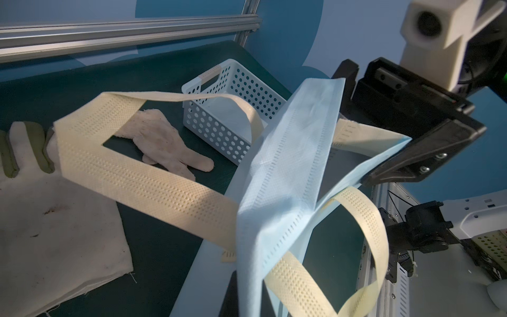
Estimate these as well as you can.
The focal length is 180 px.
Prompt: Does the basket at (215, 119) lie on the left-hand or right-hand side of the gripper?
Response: left

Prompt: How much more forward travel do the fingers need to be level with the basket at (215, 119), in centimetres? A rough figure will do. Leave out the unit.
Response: 28

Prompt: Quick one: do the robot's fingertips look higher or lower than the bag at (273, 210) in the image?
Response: lower

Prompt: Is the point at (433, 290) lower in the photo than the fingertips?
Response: yes

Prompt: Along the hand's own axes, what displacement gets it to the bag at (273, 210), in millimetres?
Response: 11 right; 34 up; 6 forward

